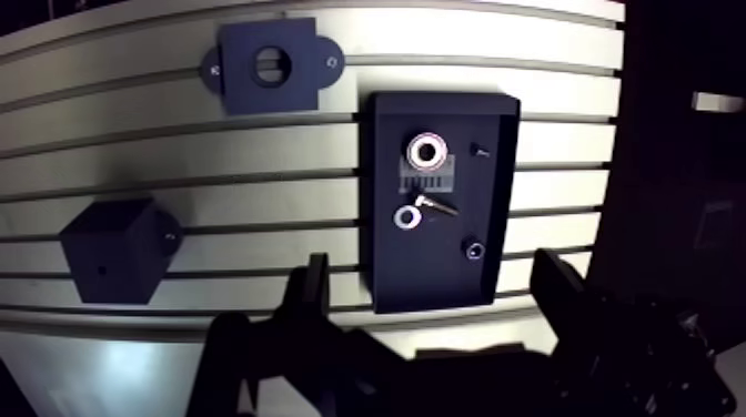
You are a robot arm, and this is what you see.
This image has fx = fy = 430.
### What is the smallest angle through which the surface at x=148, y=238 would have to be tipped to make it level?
88°

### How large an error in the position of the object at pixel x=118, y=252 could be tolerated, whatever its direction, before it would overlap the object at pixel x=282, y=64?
4.5 inches

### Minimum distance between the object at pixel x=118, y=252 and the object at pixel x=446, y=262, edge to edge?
6.8 inches

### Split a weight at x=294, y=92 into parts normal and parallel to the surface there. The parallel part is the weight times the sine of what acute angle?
1°

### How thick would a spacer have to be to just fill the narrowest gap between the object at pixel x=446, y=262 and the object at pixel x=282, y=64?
1.3 inches

